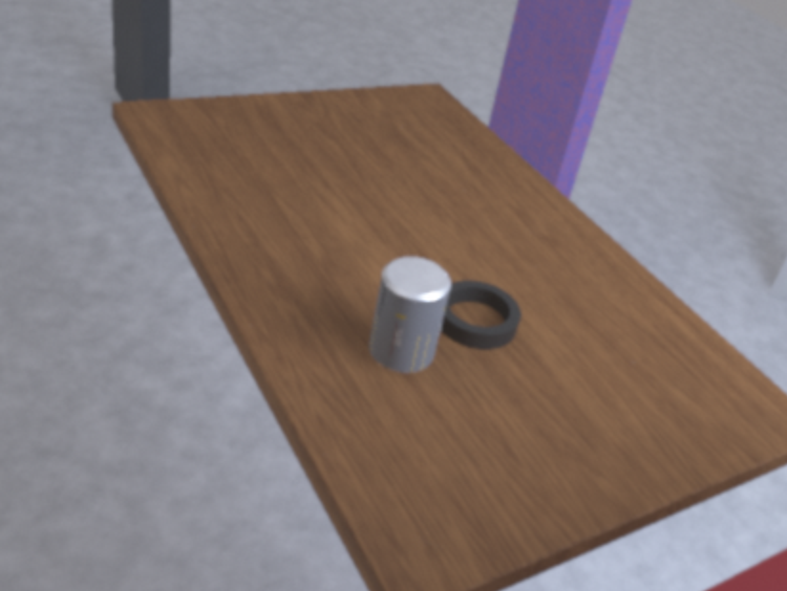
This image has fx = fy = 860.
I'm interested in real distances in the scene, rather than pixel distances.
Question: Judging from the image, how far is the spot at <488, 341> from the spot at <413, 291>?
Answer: 0.151 m

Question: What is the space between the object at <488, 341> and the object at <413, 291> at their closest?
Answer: 0.028 m

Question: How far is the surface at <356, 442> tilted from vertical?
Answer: 90°

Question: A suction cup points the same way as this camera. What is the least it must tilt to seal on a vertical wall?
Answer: 37°

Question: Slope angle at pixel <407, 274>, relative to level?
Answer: 0°

